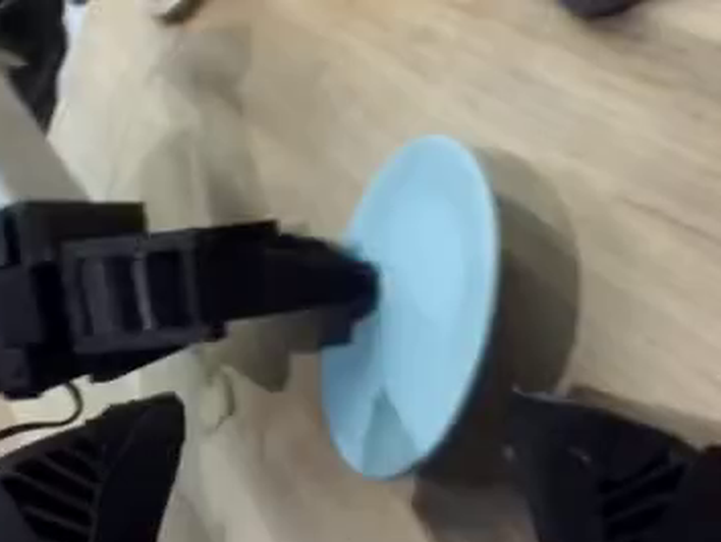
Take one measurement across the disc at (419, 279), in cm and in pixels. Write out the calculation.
Physical span ≈ 10.9 cm
Edge pixels: (378, 478), (449, 139)
Span in pixels = √((449 − 378)² + (478 − 139)²) = 346 px
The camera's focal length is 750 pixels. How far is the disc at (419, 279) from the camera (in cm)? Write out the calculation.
Depth = focal length × physical span / span in pixels = 750 × 10.9 / 346 = 23.6 cm
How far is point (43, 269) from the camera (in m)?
0.25
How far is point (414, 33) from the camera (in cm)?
28.6
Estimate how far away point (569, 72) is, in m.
0.23
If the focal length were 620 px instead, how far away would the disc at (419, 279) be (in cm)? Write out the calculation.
Depth = focal length × physical span / span in pixels = 620 × 10.9 / 346 = 19.5 cm
